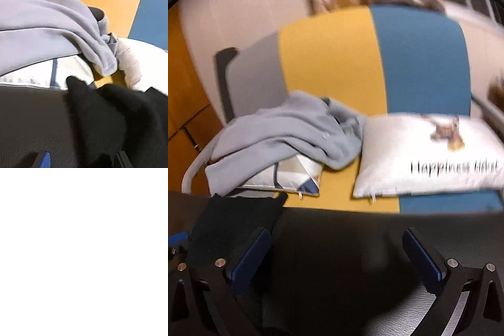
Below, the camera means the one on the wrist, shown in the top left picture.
1. please estimate depth for the surface at (x=151, y=27)
70.0 cm.
2. the depth at the surface at (x=17, y=26)?
38.1 cm.
3. What's the depth of the surface at (x=88, y=0) in this frame?
59.5 cm.
4. how far is it the surface at (x=35, y=131) to the surface at (x=151, y=27)
73.0 cm.
5. In terms of depth, which comes first from the camera: the surface at (x=35, y=131) or the surface at (x=160, y=52)?
The surface at (x=35, y=131).
